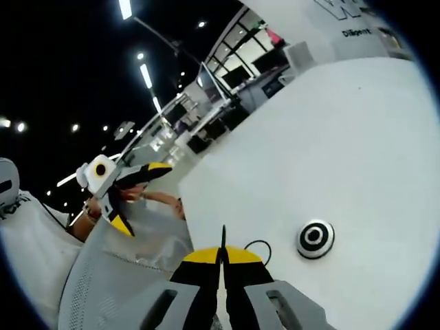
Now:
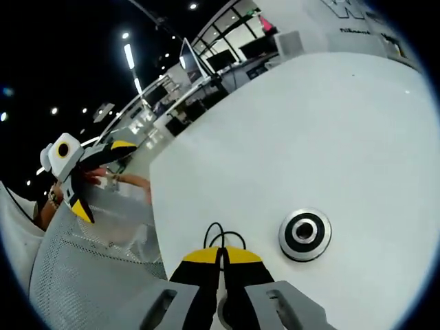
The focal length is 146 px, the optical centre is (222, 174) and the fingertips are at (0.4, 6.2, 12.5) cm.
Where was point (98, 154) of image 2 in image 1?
[135, 174]
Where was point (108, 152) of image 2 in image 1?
[145, 173]
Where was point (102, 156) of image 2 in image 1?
[139, 176]
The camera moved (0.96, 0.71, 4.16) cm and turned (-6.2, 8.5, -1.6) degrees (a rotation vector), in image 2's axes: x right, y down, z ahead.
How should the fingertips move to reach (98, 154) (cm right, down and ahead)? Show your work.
Same point in image 1: (135, 174)
Lens distortion: too large to triangulate
Depth ~ 18.0 cm
Right of the camera ~ -21.0 cm
Down from the camera ~ -3.4 cm
Offset = (right, down, depth) - fingertips = (-21.0, -3.4, 18.0) - (0.4, 6.2, 12.5) = (-21.4, -9.6, 5.5) cm
Is that point where the fingertips would close? no
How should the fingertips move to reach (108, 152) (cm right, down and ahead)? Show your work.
Same point in image 1: (145, 173)
Lens distortion: too large to triangulate
Depth ~ 18.4 cm
Right of the camera ~ -18.7 cm
Down from the camera ~ -3.5 cm
Offset = (right, down, depth) - fingertips = (-18.7, -3.5, 18.4) - (0.4, 6.2, 12.5) = (-19.1, -9.7, 5.9) cm
Is that point where the fingertips would close? no
